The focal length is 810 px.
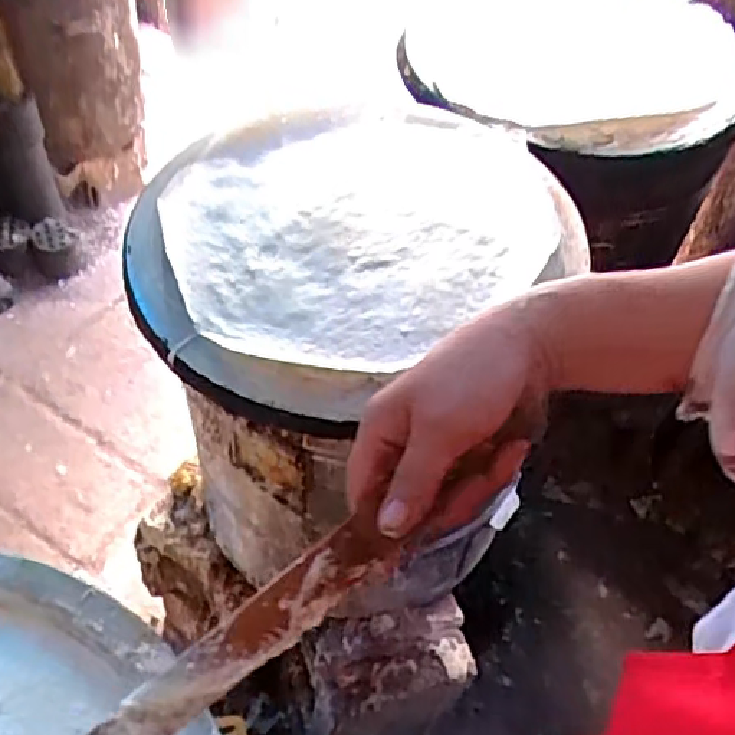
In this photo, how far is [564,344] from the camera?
402mm

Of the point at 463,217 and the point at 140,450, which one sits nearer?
the point at 463,217

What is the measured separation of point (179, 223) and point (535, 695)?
911 millimetres

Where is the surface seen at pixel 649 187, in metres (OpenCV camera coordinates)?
(0.279, -0.178, 0.804)

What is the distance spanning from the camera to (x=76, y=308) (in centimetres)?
155.5

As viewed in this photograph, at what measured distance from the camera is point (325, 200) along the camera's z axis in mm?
663

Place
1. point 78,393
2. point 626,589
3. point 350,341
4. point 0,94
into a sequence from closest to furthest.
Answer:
point 350,341, point 626,589, point 78,393, point 0,94

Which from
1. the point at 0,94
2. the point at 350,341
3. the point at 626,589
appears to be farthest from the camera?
the point at 0,94

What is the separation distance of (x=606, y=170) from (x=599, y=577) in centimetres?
76.8

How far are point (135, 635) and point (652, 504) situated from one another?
3.214 feet

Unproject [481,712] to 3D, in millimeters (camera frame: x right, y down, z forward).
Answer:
(167, 507, 1194)

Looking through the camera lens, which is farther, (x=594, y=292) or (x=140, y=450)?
(x=140, y=450)

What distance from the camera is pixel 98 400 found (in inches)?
56.63

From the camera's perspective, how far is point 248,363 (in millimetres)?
582

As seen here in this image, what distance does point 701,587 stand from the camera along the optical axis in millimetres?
1322

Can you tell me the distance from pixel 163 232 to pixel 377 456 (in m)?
0.348

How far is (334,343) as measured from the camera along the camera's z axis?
1.972 feet

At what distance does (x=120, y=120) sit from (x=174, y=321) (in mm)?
1254

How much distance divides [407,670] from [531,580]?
1.601 feet

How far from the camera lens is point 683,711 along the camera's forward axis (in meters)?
0.265

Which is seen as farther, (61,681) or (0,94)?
(0,94)

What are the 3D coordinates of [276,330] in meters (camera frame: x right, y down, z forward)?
(-0.068, -0.028, 0.606)

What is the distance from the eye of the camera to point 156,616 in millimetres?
1255
